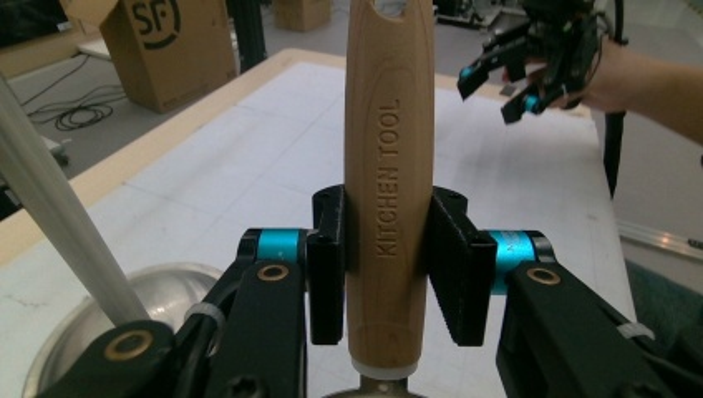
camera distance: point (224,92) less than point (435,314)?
nope
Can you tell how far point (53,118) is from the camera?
Approximately 1.73 m.
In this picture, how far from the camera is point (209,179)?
About 0.40 m from the camera.
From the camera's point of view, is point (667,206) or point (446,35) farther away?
Point (446,35) sits farther back.
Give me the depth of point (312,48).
The depth is 2.64 m.
